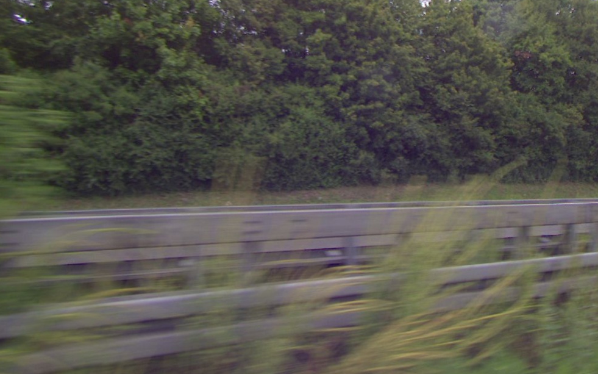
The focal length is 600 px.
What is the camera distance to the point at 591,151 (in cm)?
3881

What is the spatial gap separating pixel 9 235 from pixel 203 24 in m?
26.5

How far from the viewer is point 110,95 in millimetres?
24905

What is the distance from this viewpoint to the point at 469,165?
115ft

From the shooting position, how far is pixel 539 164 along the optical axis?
37364 mm

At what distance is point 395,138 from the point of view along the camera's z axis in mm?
31508

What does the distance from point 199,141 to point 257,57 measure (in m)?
4.90

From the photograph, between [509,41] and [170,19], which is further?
[509,41]

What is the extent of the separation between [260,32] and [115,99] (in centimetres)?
884

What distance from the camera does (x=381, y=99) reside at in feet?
100

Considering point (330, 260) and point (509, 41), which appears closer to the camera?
point (330, 260)

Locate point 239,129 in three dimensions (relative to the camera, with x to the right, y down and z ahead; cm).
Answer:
(-266, -258, 2775)

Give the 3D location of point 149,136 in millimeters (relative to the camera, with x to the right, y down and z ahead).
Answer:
(-6187, -2034, 25616)

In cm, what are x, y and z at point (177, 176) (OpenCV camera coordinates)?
(-526, -46, 2697)

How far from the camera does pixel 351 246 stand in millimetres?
5163

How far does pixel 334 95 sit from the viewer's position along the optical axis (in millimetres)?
29995

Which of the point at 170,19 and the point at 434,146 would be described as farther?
the point at 434,146

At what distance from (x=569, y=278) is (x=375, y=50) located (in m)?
27.8

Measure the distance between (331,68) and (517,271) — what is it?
2787cm

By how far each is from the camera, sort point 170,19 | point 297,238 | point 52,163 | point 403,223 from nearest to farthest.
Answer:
point 297,238 → point 52,163 → point 403,223 → point 170,19

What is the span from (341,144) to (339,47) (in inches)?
185

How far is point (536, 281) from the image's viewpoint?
15.0 ft

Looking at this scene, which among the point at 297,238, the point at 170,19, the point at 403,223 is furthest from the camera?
the point at 170,19
